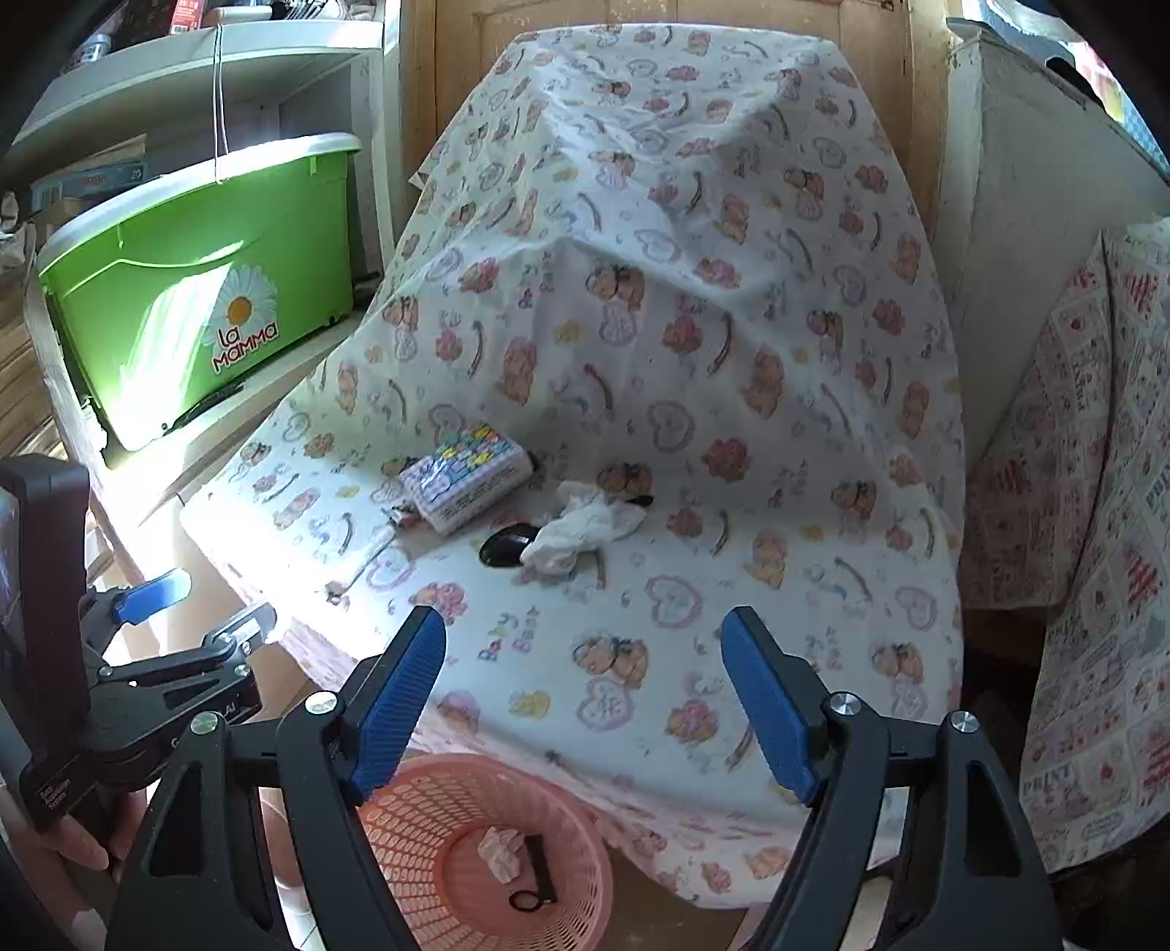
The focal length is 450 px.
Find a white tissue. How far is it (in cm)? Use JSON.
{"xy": [591, 519], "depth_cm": 26.1}
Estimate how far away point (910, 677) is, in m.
0.190
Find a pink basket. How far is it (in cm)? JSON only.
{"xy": [424, 824], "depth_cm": 38.3}
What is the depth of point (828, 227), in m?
0.278
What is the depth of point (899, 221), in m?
0.263
